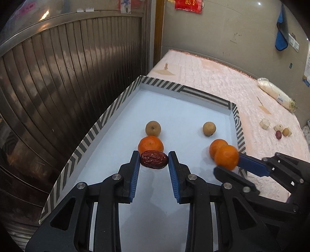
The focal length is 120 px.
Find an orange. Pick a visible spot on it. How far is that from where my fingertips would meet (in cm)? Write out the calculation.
Where the fingertips would meet: at (152, 157), depth ≈ 13.1 cm
Orange: at (150, 144), depth ≈ 14.6 cm
Ahead = object depth - fingertip depth = 14.6 - 13.1 = 1.5 cm
Right of the fingertips ≈ -0.3 cm
Down from the fingertips ≈ -1.3 cm
Distance = √(ahead² + right² + down²) = √(1.5² + (-0.3)² + (-1.3)²) = 2.0 cm
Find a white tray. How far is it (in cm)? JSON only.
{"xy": [180, 108], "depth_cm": 23.2}
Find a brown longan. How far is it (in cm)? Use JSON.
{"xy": [153, 128], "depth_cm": 17.1}
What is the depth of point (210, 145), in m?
0.16
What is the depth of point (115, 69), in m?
0.39
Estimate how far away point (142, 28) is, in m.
0.43
